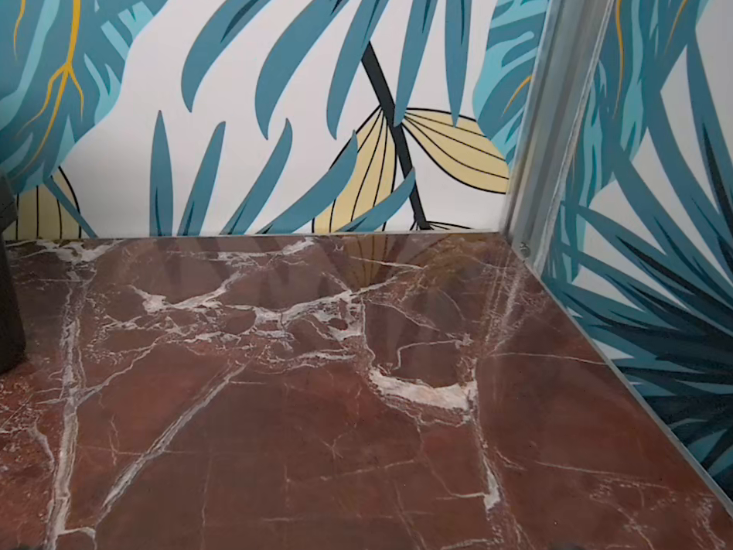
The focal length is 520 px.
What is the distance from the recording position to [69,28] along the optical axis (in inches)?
15.36

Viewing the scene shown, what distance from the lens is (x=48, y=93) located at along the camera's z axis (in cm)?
40.7

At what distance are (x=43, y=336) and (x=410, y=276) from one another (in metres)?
0.276

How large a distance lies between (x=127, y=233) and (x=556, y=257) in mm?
415

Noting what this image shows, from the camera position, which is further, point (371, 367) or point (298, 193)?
point (298, 193)

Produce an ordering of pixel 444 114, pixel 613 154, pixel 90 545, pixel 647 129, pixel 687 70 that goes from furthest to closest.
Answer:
pixel 444 114
pixel 613 154
pixel 647 129
pixel 687 70
pixel 90 545

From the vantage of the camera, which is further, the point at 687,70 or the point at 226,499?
the point at 687,70

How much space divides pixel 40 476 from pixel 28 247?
0.240 m

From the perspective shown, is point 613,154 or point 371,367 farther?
point 613,154

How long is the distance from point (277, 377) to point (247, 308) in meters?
0.073

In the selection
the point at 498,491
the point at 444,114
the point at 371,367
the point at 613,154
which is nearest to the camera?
the point at 498,491

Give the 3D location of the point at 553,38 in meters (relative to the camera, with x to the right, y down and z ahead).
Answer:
(0.152, -0.185, 0.463)

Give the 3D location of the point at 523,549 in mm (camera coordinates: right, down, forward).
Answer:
(69, 117, 250)

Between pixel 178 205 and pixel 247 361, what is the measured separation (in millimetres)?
213

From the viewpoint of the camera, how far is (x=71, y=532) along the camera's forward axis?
0.222m

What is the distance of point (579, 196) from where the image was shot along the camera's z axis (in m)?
0.494

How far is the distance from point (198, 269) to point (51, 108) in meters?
0.184

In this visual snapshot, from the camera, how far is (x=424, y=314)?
0.393m

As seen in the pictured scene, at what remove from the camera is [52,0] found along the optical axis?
1.242ft

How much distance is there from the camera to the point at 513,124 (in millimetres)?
514

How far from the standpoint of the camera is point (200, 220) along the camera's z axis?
1.604ft

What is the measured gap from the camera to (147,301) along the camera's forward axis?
370 millimetres

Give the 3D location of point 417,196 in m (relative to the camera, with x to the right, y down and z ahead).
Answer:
(0.047, -0.073, 0.527)
